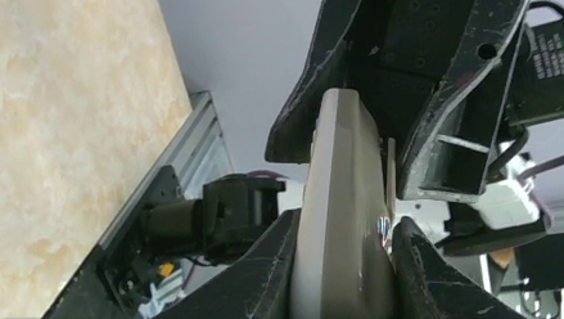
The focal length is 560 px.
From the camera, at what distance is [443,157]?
22.9cm

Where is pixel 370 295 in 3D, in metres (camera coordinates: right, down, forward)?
(0.017, 0.025, 0.103)

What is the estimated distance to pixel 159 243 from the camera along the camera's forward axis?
596 mm

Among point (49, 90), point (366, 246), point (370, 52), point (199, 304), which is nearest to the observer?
point (199, 304)

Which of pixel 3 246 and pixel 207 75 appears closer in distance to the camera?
pixel 3 246

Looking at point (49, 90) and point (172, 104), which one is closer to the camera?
point (49, 90)

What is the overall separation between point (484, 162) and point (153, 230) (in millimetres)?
428

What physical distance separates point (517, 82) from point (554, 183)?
2.143ft

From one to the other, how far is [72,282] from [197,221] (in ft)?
0.45

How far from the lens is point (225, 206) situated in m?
0.56

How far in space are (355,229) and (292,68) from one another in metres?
0.75

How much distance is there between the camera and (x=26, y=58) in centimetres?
47.7

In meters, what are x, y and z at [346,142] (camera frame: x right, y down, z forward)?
(0.017, -0.004, 0.142)

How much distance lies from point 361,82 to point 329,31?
35 millimetres

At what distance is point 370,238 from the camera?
11.6cm

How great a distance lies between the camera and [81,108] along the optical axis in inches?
21.51

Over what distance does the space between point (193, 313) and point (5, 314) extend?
0.39 metres

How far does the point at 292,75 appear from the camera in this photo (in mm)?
850

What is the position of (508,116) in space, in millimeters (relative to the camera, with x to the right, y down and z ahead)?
(133, -25, 312)

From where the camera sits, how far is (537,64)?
0.983 ft

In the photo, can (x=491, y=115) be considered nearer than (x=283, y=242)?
No

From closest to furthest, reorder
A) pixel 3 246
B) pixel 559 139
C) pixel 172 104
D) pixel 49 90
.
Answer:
1. pixel 3 246
2. pixel 49 90
3. pixel 172 104
4. pixel 559 139

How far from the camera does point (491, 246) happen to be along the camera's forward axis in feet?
1.94
